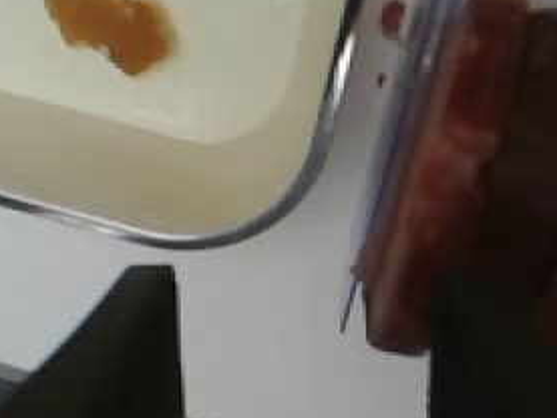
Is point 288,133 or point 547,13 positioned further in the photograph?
point 288,133

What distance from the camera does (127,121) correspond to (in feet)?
0.662

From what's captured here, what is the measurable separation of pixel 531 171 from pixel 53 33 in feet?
0.345

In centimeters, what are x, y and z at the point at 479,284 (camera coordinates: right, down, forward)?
(2.3, 0.8, 11.3)

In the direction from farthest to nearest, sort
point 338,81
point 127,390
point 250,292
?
point 250,292, point 338,81, point 127,390

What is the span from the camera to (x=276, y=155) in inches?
7.55

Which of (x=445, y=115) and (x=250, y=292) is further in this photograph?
(x=250, y=292)

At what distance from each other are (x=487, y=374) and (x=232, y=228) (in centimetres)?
9.3

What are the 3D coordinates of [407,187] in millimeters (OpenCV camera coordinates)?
(18, -3, 140)

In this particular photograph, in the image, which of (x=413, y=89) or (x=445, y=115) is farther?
(x=413, y=89)

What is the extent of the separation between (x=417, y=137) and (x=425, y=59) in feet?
0.147

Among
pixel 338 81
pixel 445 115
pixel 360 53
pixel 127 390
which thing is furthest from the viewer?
pixel 360 53

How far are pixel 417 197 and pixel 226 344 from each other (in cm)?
10.0

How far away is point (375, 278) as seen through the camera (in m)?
0.152

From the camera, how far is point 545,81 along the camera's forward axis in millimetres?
136

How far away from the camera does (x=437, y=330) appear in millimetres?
113

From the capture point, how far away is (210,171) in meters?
0.196

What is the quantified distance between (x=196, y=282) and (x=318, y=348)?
0.101 ft

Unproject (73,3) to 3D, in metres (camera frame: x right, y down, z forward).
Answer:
(-0.040, -0.040, 0.190)

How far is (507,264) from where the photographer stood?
5.37 inches

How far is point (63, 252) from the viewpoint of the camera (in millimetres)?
223

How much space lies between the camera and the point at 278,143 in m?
0.193

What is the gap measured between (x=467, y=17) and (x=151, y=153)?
80 millimetres
